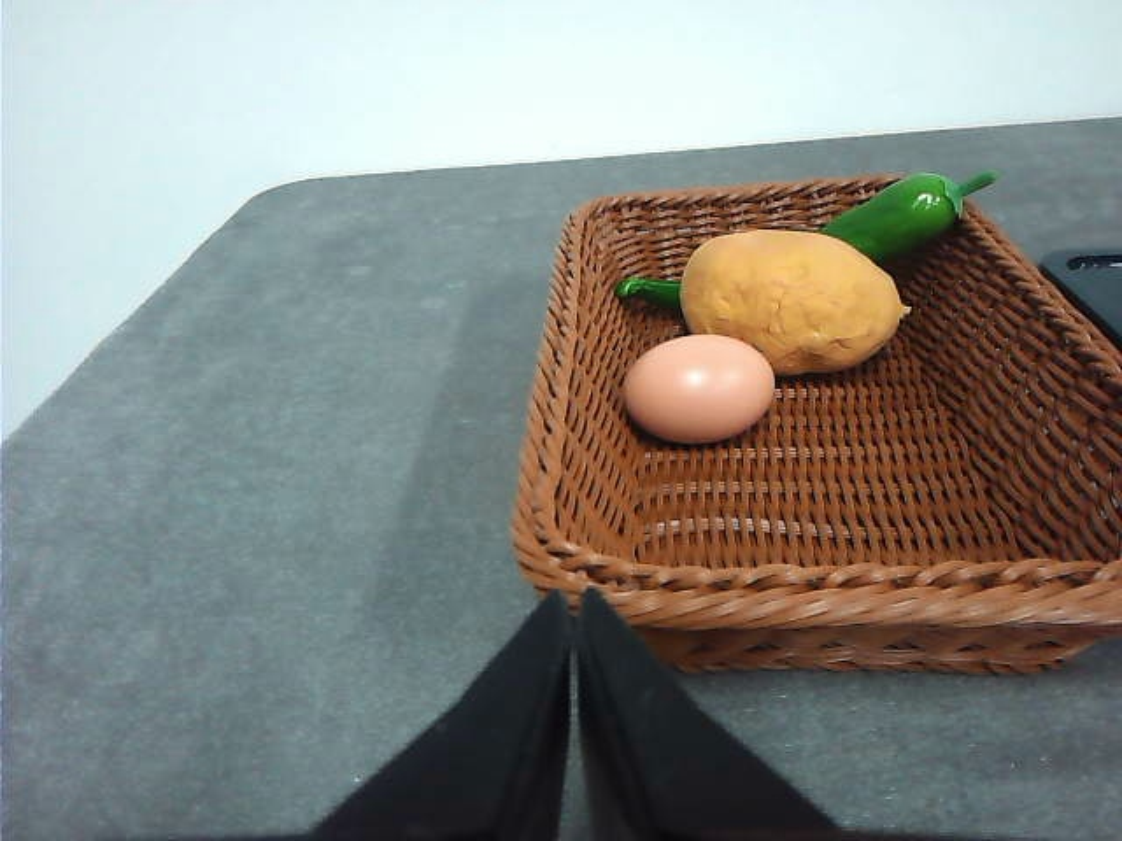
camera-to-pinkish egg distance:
302 mm
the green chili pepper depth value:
363 mm
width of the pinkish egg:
58 mm
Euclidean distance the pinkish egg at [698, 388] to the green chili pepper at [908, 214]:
146 mm
